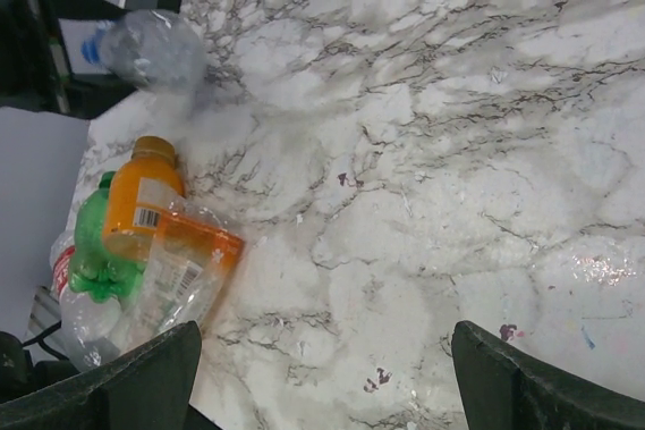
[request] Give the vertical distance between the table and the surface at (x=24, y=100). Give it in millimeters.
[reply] 148 mm.
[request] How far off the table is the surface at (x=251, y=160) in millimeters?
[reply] 0 mm.
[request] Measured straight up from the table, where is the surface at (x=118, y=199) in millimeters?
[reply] 61 mm.
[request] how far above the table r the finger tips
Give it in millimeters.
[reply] 113 mm.
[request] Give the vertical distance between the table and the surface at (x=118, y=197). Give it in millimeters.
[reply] 61 mm.
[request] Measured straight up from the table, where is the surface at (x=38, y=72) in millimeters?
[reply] 147 mm.
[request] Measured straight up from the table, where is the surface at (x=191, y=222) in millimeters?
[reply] 33 mm.
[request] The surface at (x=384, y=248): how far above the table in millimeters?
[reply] 0 mm.
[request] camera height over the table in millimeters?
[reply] 226 mm.
